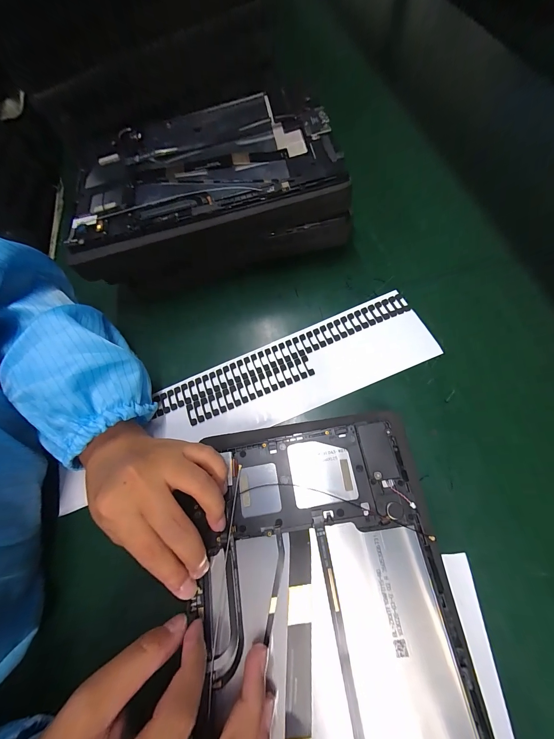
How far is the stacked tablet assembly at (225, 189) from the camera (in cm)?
27.0
